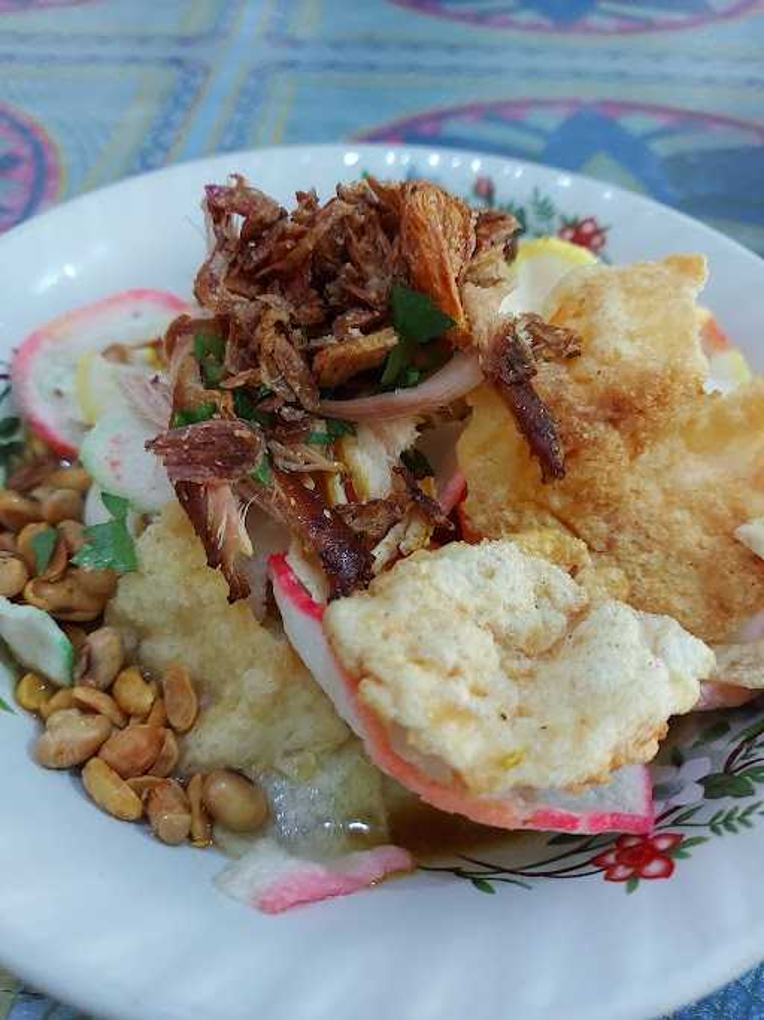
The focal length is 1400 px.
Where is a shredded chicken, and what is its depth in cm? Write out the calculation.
Location: (303, 347)
Endpoints: (211, 562), (387, 185)
Apparent span = √((387 − 211)² + (562 − 185)²) = 416 px
Actual span ≈ 8.6 cm
Depth = focal length × actual span / apparent span = 1400 × 8.6 / 416 = 28.9 cm
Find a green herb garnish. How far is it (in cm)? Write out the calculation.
Location: (412, 330)
Endpoints: (391, 384), (423, 294)
Apparent span = √((423 − 391)² + (384 − 294)²) = 96 px
Actual span ≈ 2.0 cm
Depth = focal length × actual span / apparent span = 1400 × 2.0 / 96 = 29.2 cm
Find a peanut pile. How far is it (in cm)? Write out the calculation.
Location: (108, 687)
Endpoints: (6, 490), (194, 846)
Apparent span = √((194 − 6)² + (846 − 490)²) = 403 px
Actual span ≈ 8.2 cm
Depth = focal length × actual span / apparent span = 1400 × 8.2 / 403 = 28.5 cm
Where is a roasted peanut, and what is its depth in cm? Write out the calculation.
Location: (63, 599)
Endpoints: (24, 589), (102, 611)
Apparent span = √((102 − 24)² + (611 − 589)²) = 81 px
Actual span ≈ 1.7 cm
Depth = focal length × actual span / apparent span = 1400 × 1.7 / 81 = 29.4 cm
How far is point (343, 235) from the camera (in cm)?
30.0
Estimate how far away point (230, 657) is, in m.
0.290
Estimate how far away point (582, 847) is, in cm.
26.5
